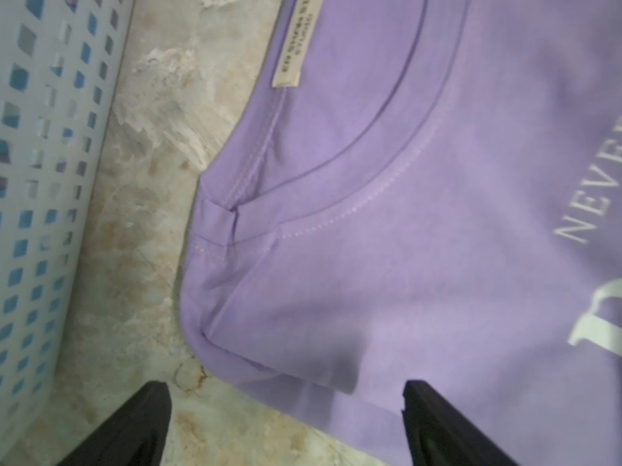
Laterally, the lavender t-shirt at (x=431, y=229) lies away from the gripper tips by 6.8 centimetres right.
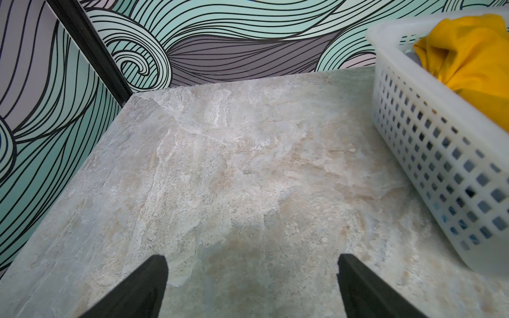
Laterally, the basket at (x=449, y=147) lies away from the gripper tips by 13.9 centimetres right.
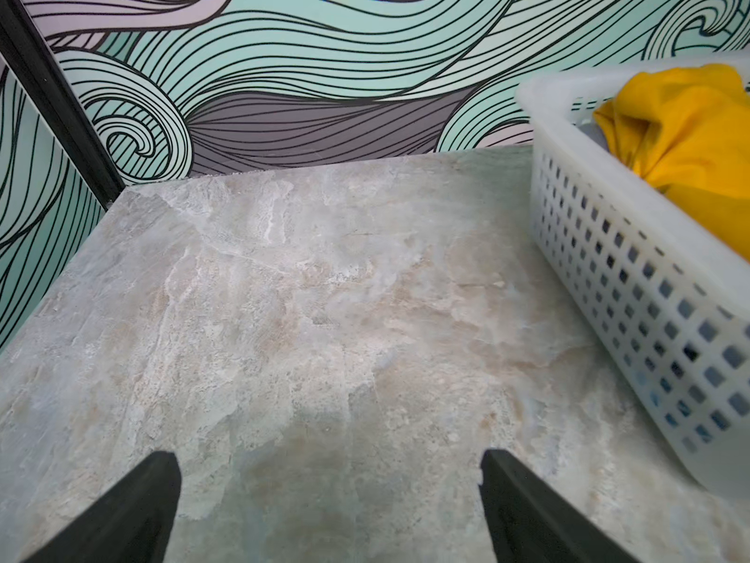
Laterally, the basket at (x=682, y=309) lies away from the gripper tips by 14.0 centimetres right.
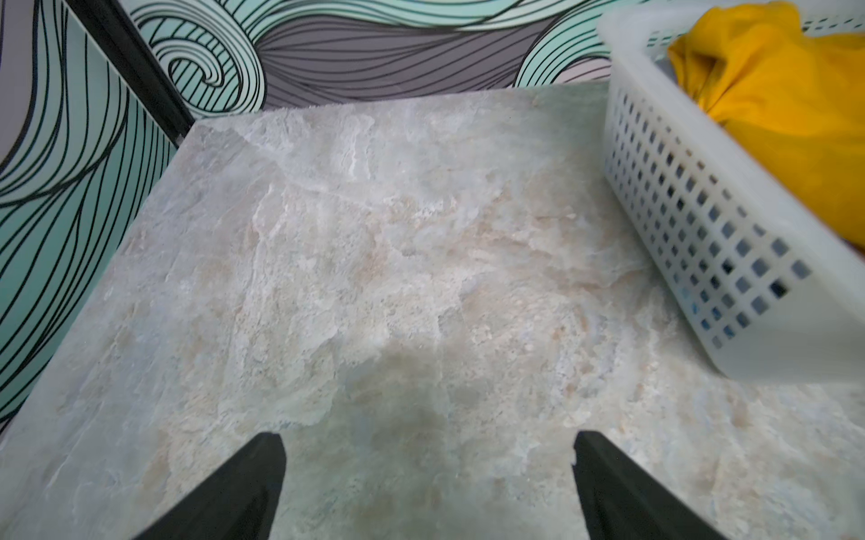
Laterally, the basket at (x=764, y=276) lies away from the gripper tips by 14.0 centimetres right.
